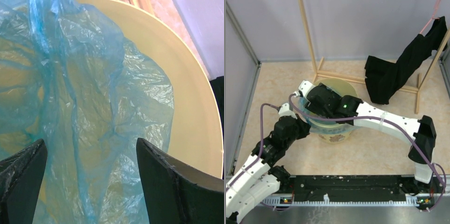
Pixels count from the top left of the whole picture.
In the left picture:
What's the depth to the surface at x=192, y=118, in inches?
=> 7.7 inches
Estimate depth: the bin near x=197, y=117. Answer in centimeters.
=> 19.3 centimeters
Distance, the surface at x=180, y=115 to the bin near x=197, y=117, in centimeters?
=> 1.5 centimeters
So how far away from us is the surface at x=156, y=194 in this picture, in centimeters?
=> 10.1 centimeters
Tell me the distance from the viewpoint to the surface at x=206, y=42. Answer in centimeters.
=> 56.4 centimeters
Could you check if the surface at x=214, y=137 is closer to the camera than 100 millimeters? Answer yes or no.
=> no
